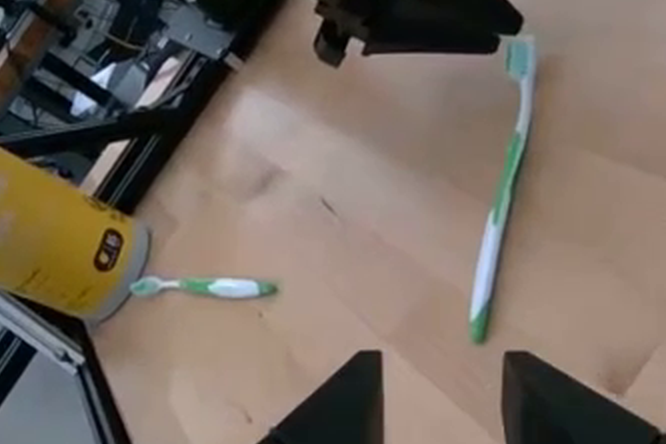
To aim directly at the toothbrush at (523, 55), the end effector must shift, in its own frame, up.
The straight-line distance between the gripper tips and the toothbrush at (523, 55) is 12.6 inches.
